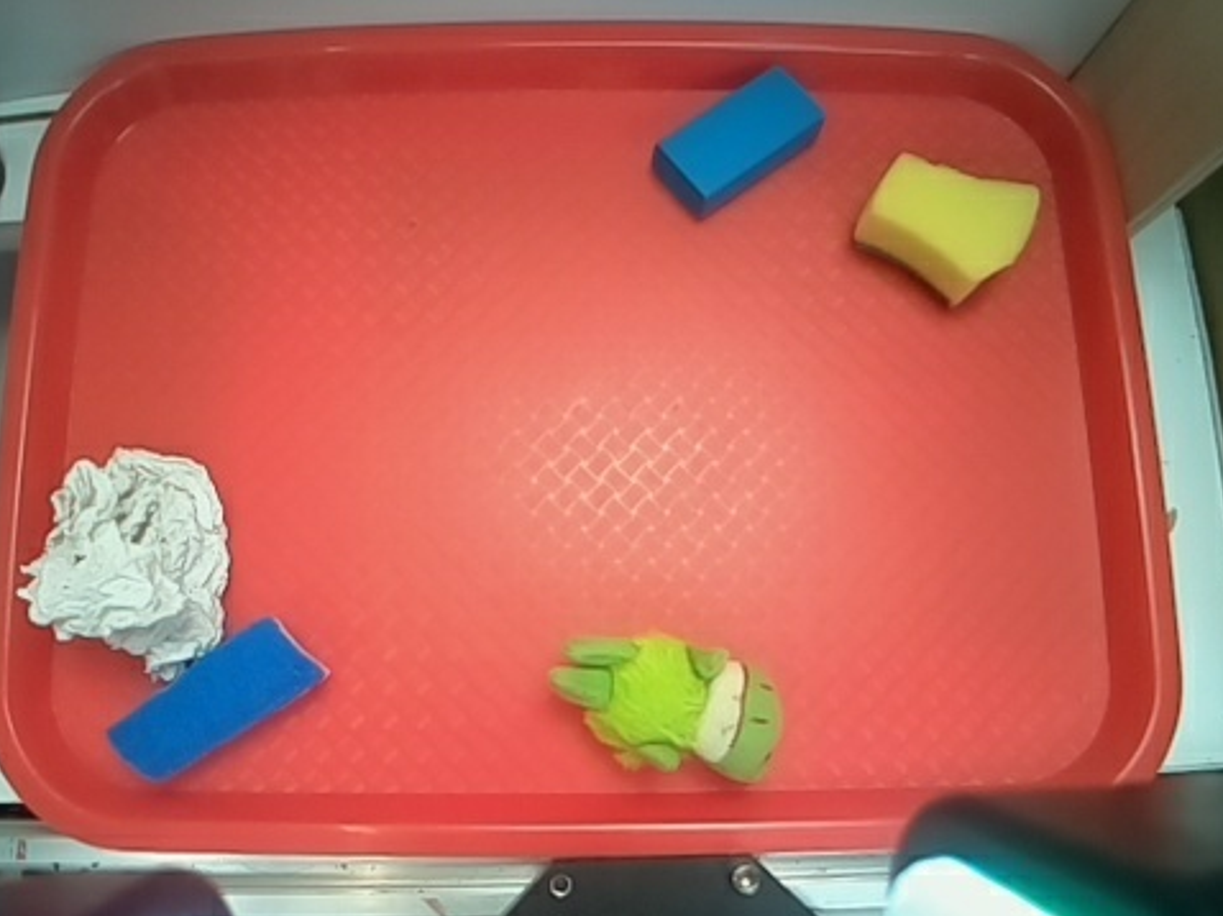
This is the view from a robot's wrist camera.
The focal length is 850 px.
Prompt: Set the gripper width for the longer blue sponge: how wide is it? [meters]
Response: 0.031m.

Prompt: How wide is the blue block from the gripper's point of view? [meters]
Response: 0.033m.

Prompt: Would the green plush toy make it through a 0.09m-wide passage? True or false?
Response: True.

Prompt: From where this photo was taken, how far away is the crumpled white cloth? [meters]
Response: 0.282m.

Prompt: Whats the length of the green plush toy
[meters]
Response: 0.077m.

